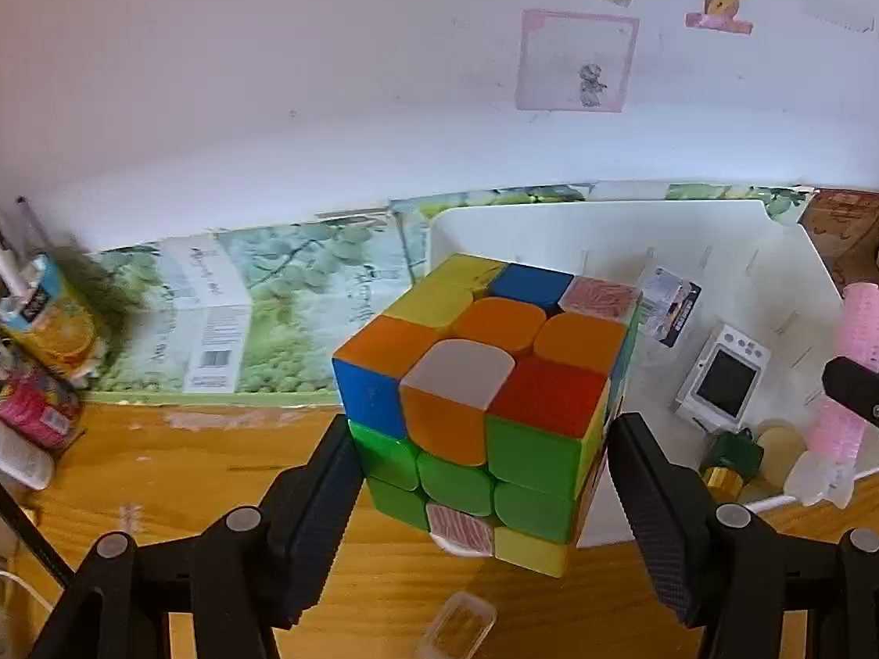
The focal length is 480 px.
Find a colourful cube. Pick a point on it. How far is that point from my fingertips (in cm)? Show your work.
Where the fingertips would meet: at (482, 424), depth ≈ 13.1 cm
Colourful cube: at (480, 392), depth ≈ 8.9 cm
Ahead = object depth - fingertip depth = 8.9 - 13.1 = -4.2 cm
Right of the fingertips ≈ 0.0 cm
Down from the fingertips ≈ -1.7 cm
Distance = √(ahead² + right² + down²) = √((-4.2)² + 0.0² + (-1.7)²) = 4.5 cm
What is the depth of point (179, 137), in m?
0.275
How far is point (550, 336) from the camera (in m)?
0.101
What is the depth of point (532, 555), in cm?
10.3
